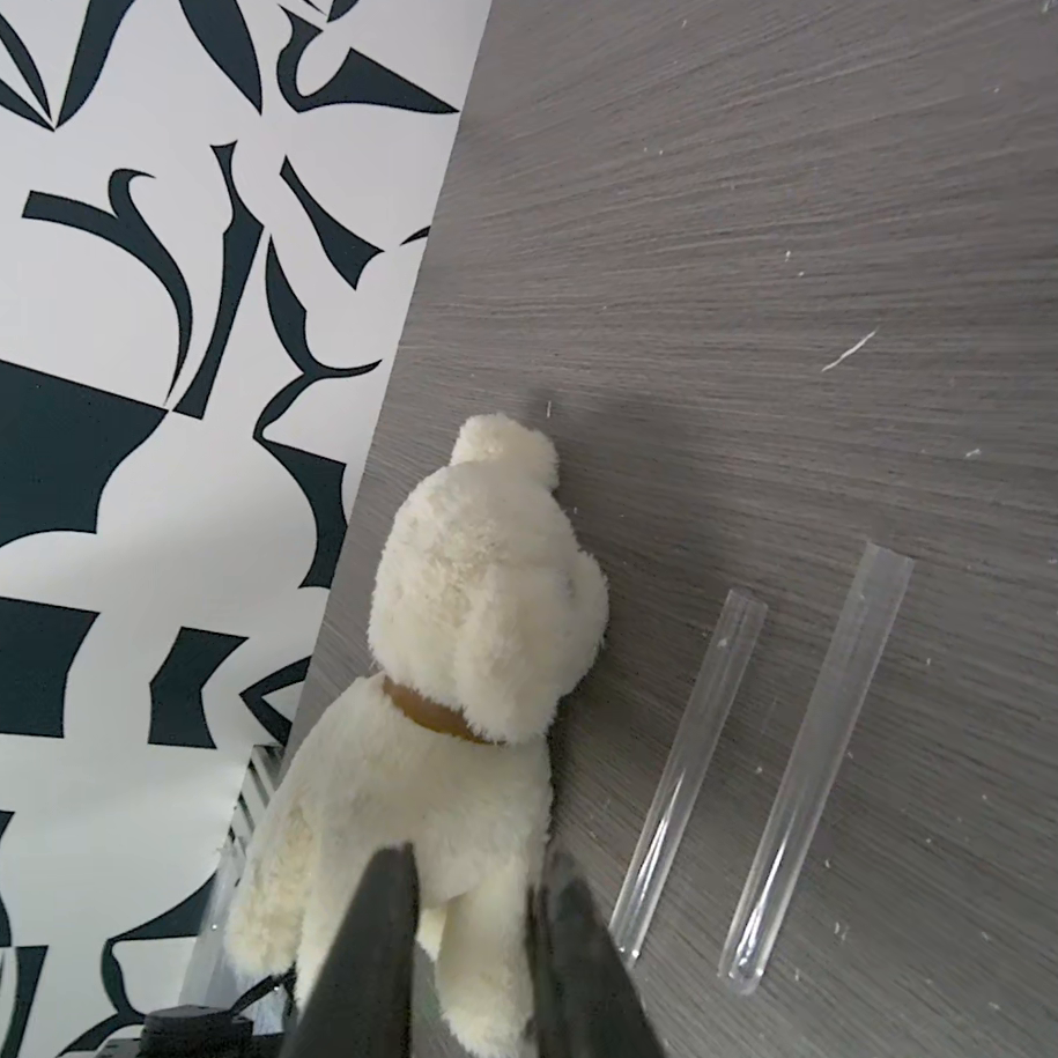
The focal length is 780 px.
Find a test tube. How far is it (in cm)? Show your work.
Pixel: (880, 584)
Opposite edges: (733, 987), (891, 551)
Apparent size = √((891 - 733)² + (987 - 551)²) = 464 px
True size ≈ 15.3 cm
Distance from the camera = focal length × true size / apparent size = 780 × 15.3 / 464 = 25.7 cm
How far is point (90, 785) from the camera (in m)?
0.637
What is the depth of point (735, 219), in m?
0.372
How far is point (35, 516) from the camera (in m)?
0.594
